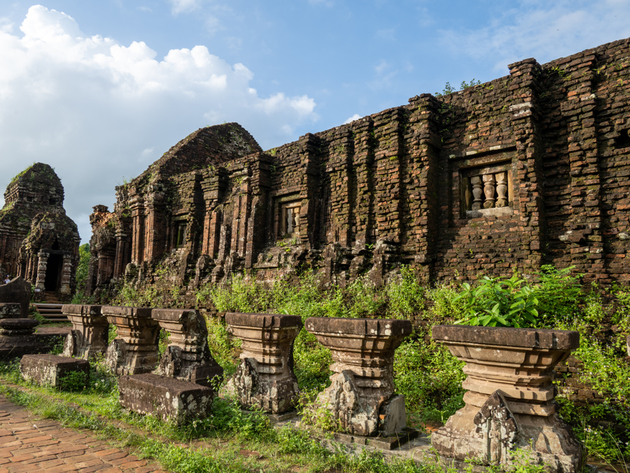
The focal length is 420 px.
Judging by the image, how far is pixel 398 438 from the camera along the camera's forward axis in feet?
11.4

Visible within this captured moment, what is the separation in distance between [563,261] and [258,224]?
8085 mm

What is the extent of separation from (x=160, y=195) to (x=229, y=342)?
28.8 feet

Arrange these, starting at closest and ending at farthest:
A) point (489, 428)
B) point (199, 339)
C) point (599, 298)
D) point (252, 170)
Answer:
point (489, 428), point (199, 339), point (599, 298), point (252, 170)

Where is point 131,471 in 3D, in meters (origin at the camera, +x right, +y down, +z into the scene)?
(-1.41, 1.80, 3.20)

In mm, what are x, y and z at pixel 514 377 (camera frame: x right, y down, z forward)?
(1373, 969, 2940)

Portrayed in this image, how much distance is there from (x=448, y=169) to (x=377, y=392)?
6931 millimetres

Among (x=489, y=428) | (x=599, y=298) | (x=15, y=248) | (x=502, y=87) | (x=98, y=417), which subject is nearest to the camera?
(x=489, y=428)

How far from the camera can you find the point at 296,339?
8.13 meters

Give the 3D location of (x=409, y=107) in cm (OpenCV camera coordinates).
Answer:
(221, -301, 992)

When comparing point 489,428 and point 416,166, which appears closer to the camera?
point 489,428

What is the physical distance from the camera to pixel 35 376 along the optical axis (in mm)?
6125

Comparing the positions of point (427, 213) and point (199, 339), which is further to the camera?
point (427, 213)

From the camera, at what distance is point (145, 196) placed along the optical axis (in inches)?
668

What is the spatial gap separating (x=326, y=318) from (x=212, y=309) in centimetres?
815

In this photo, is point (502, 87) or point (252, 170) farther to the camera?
point (252, 170)

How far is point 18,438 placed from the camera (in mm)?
3899

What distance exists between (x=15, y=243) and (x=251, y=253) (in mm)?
17852

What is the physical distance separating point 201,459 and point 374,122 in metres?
8.89

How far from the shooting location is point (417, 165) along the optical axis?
946 cm

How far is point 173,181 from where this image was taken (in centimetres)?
1690

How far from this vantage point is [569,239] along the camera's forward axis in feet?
24.4

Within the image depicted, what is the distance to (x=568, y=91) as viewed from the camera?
808 cm
